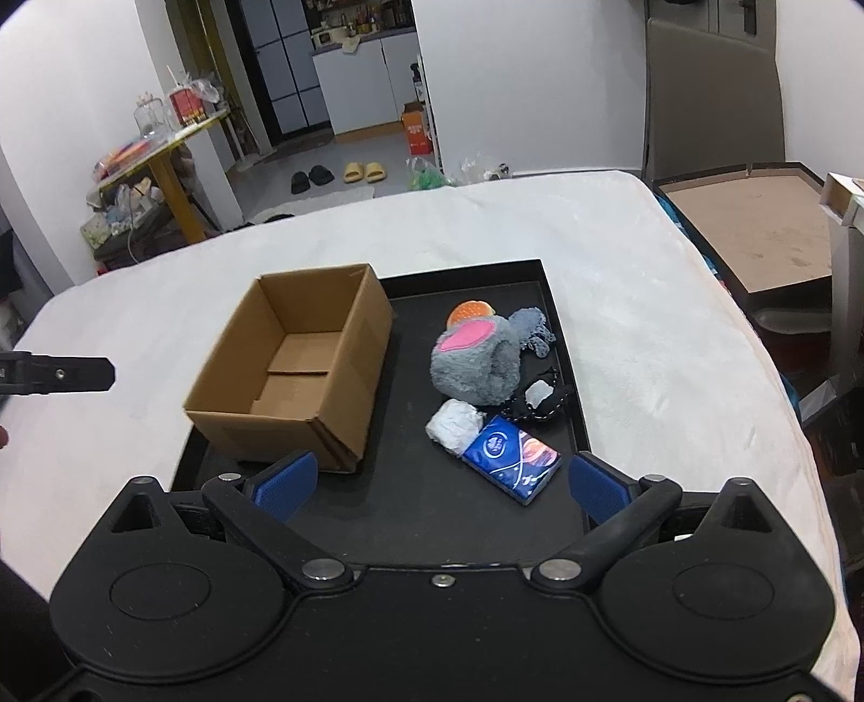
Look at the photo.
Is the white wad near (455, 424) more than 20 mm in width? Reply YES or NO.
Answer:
YES.
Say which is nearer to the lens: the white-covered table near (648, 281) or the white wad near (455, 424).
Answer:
white wad
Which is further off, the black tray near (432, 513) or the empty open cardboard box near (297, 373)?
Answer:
empty open cardboard box
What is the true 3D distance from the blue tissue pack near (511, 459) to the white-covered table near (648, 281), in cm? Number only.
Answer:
32.4
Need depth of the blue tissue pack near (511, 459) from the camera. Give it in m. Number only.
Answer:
0.337
